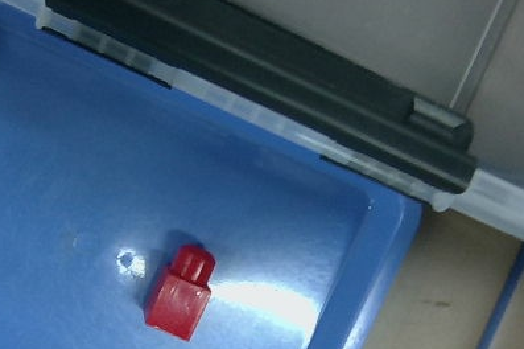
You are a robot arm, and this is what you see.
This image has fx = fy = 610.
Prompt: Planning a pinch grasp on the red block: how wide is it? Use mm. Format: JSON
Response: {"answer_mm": 36}

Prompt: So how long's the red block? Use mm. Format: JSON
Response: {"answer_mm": 61}

